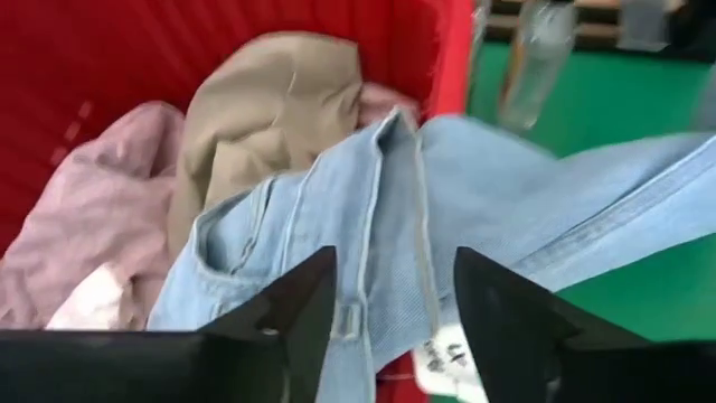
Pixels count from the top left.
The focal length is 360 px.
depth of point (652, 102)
~448 millimeters
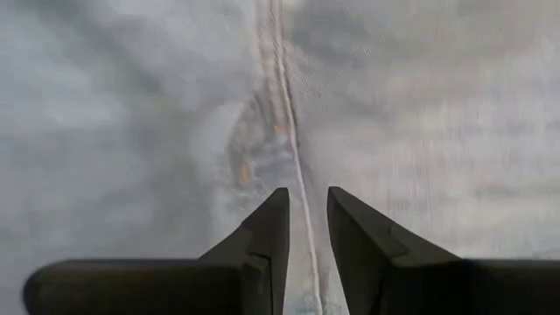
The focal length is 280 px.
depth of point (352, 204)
~89 millimeters
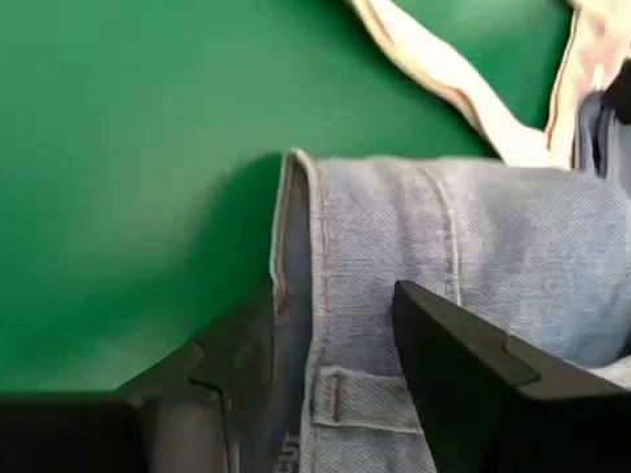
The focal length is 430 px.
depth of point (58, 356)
~112 millimeters
